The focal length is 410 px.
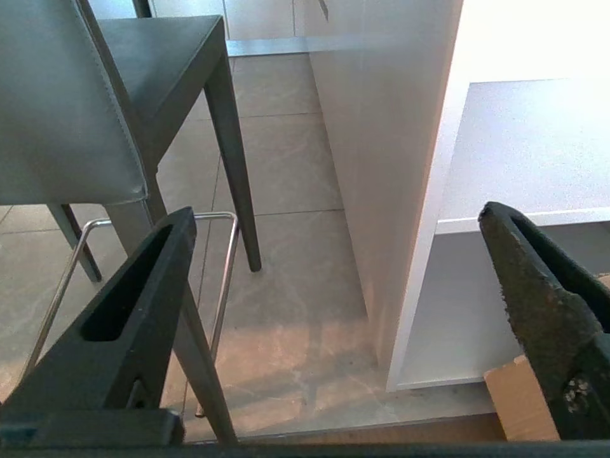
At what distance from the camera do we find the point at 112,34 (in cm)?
54.2

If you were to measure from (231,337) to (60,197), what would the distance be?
0.572 metres

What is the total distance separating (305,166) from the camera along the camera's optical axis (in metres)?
1.302

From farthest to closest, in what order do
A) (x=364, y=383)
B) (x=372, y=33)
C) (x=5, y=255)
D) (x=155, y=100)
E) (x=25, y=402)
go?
(x=5, y=255), (x=364, y=383), (x=372, y=33), (x=155, y=100), (x=25, y=402)

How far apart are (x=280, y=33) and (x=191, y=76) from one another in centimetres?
168.4

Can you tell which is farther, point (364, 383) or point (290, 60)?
point (290, 60)

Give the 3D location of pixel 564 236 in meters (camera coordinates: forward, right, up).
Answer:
(0.844, 0.545, -0.015)

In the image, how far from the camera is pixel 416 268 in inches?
17.59

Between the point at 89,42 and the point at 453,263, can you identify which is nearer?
the point at 89,42

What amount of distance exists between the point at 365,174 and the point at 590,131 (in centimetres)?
31.7

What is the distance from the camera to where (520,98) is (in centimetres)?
59.3

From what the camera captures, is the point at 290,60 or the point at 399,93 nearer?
the point at 399,93

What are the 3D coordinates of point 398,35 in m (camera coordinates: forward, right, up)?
(0.423, 0.098, 0.200)

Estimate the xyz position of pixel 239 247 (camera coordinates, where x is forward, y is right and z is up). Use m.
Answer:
(1.043, -0.166, -0.046)

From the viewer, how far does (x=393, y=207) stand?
0.503 meters

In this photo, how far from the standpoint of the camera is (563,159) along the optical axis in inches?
18.74

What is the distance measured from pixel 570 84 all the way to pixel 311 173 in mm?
760

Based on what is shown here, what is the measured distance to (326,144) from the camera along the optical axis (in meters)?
1.397

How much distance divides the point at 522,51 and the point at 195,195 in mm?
907

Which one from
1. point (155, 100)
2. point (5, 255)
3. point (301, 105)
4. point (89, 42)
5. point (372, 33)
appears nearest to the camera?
point (89, 42)

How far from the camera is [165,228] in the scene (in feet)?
0.372

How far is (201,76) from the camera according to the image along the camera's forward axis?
508mm

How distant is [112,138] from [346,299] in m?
0.683
